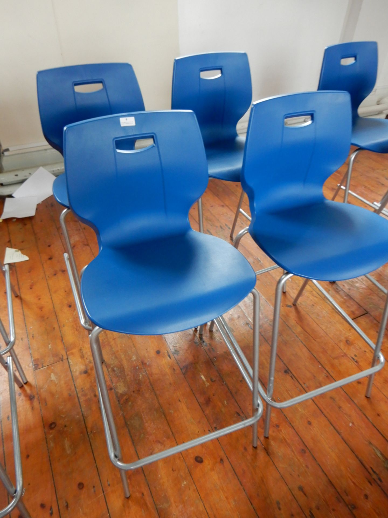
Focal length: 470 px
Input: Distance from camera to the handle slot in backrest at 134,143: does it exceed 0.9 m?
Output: Yes
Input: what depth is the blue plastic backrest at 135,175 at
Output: Roughly 1.21 m
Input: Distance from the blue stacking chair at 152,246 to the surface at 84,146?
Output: Roughly 0.31 m
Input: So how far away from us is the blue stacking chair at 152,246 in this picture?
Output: Roughly 1.26 m
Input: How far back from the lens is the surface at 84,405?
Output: Roughly 1.41 m
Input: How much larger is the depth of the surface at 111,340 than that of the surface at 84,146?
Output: Roughly 0.48 m
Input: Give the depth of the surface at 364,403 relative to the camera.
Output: Roughly 1.40 m
